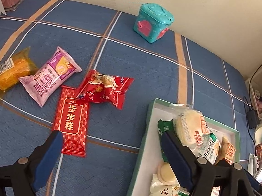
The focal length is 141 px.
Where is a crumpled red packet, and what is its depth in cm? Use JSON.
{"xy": [105, 88], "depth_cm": 21.8}
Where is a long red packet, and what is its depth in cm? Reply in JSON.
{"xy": [72, 120], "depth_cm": 21.9}
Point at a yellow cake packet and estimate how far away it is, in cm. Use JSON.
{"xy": [11, 73], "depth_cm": 19.9}
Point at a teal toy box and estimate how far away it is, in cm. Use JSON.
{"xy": [154, 23], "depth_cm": 30.0}
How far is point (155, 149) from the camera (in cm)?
23.0
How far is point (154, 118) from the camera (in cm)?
25.6
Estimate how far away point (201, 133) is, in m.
0.174
